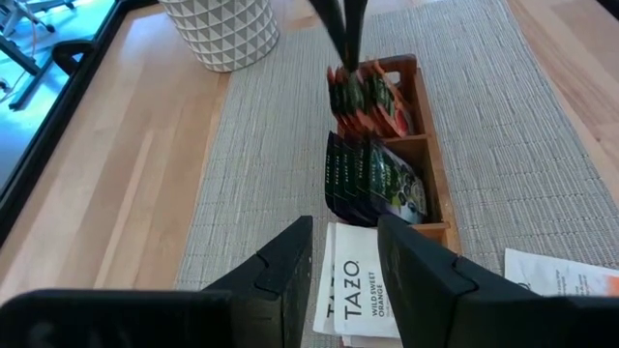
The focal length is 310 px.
Question: Distance of the surface at (290,283) from the lens? (in centimeters)
Answer: 6.4 centimetres, roughly.

Question: Please report the distance between the lens and the surface at (456,129). (in centimeters)
Answer: The depth is 30.4 centimetres.

Question: I want to know how far the surface at (445,278) is from the surface at (456,129). (in centimeters)
Answer: 27.5 centimetres or so.

Question: camera to the surface at (45,17) longer than camera to the surface at (401,121)?
Answer: yes

Question: What's the depth of the surface at (44,233) in this frame? (in centimeters)
Answer: I'd say 34.9 centimetres.

Question: depth from camera for the surface at (136,93)
(in centimeters)
Answer: It's 46.6 centimetres away.

Question: Give me the depth of the surface at (445,278). (in centimeters)
Answer: Its depth is about 6.3 centimetres.

